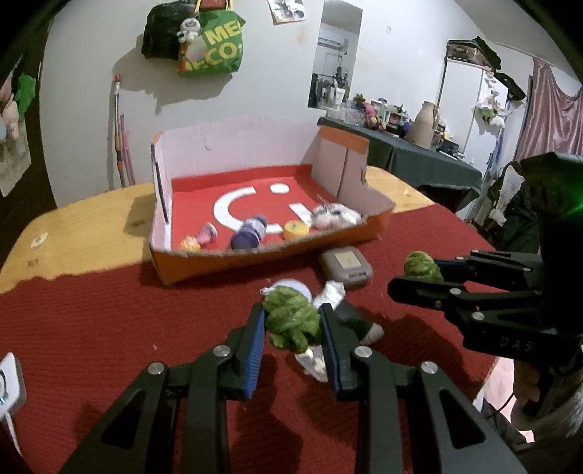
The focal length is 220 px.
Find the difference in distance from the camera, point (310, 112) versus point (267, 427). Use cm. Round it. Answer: Approximately 112 cm.
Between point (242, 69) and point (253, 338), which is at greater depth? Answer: Point (242, 69) is the farther one.
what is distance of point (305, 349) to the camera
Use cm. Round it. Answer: Point (305, 349) sits about 11 cm away.
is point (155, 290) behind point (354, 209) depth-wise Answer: No.
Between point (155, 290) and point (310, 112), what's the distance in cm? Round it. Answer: Close to 143 cm.
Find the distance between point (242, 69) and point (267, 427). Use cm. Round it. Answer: The distance is about 142 cm.
